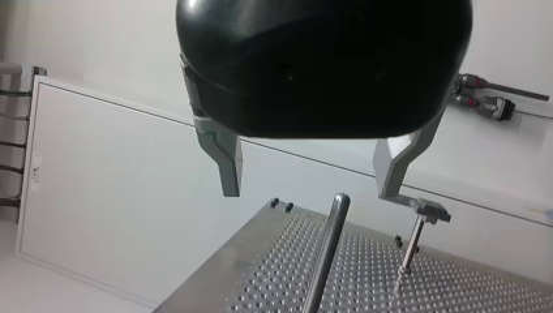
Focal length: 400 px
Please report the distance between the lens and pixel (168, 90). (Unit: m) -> 1.56 m
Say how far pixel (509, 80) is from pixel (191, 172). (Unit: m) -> 1.09 m
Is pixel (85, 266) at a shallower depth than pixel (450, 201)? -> nope
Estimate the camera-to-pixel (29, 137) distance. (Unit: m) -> 1.44 m
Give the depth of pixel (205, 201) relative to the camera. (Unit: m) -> 1.33 m
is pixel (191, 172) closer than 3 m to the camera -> yep
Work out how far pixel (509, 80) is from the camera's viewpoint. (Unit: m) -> 1.29 m
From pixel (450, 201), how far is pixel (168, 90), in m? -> 1.10 m
